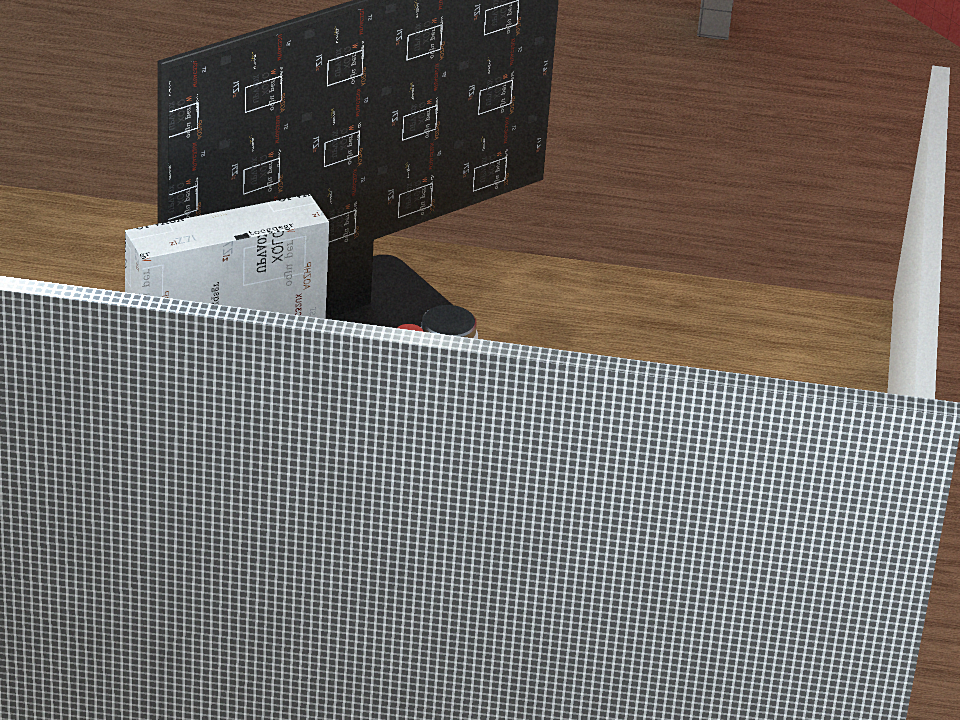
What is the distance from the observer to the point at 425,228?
5.568 metres

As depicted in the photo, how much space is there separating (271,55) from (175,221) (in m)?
0.208

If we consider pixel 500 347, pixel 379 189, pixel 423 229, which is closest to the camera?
pixel 500 347

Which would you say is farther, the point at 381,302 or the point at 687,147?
the point at 687,147

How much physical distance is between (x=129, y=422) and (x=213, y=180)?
64.9cm

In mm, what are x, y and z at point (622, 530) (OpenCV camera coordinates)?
(127, 152, 2908)

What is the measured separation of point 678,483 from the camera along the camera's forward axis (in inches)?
112.88

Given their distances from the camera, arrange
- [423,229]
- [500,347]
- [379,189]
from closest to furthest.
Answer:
1. [500,347]
2. [379,189]
3. [423,229]

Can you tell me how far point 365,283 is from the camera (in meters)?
3.759

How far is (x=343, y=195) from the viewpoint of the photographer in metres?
3.645

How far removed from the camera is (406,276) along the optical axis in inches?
150.77

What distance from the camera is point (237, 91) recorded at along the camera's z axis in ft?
11.364

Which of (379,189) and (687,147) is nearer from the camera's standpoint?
(379,189)

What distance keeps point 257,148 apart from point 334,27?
0.512 feet

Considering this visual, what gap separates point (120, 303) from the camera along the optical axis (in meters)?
2.840

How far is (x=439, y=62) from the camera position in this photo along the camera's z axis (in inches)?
142.70

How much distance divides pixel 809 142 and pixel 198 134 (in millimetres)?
2561

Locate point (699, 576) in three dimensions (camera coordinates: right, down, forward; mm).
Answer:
(197, 195, 2927)

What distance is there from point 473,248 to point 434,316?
0.325m

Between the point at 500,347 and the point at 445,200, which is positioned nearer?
the point at 500,347

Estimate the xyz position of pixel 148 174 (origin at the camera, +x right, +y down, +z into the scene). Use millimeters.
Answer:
(-576, -322, 5649)

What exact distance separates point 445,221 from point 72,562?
8.599ft

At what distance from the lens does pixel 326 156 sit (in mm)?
3596
